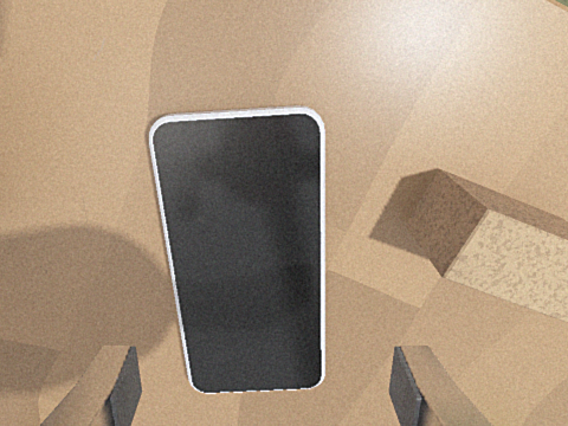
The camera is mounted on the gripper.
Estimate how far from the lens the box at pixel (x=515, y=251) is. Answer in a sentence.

The camera is separated from the box at pixel (x=515, y=251) by 16.6 cm.

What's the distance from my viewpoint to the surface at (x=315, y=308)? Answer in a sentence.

Relative to the camera, the surface at (x=315, y=308) sits at a depth of 21.9 cm.

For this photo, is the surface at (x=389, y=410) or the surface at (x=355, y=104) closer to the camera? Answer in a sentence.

Measured from the camera, the closer of the surface at (x=389, y=410) and the surface at (x=355, y=104) is the surface at (x=355, y=104).

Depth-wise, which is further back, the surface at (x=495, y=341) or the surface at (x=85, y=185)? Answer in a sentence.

In terms of distance to the camera, between the surface at (x=495, y=341) and the surface at (x=85, y=185) the larger belongs to the surface at (x=495, y=341).

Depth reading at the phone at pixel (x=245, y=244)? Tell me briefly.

The depth of the phone at pixel (x=245, y=244) is 20.3 cm.

